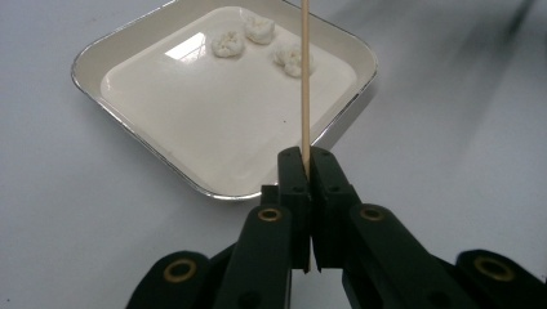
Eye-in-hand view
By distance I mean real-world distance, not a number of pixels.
Straight-line distance, point (443, 54) to point (212, 93): 0.18 metres.
In the real scene, point (71, 229) and the shallow square white tray located at (160, 155) are separated by 0.05 metres, point to point.
The camera depth at the shallow square white tray located at (160, 155) is 0.13 metres.
Comparing how far point (146, 156) and point (443, 54) are from the camera, the farther is point (443, 54).
The straight-line distance between point (146, 156) and point (356, 214) is 0.13 metres.
